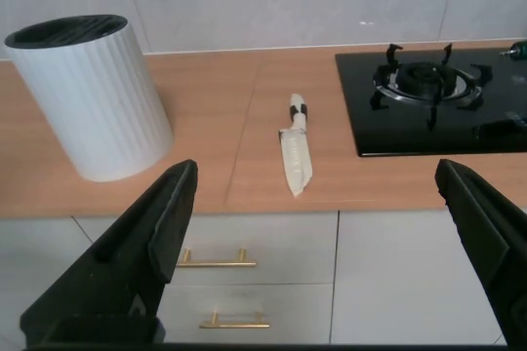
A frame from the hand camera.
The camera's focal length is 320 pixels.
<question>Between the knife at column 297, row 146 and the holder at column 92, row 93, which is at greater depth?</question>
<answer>The knife</answer>
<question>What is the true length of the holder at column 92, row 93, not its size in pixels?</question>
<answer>23.2 centimeters</answer>
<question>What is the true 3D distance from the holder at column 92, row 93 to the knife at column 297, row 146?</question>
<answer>28.0 centimeters</answer>
